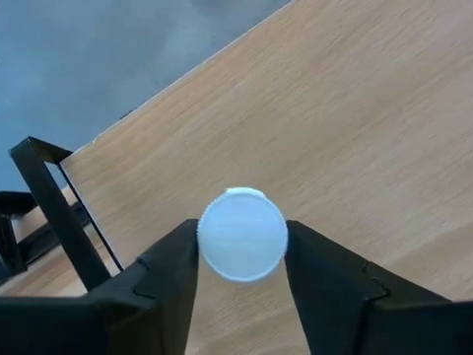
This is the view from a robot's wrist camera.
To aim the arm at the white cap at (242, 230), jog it 0.003m to the left and 0.012m up.
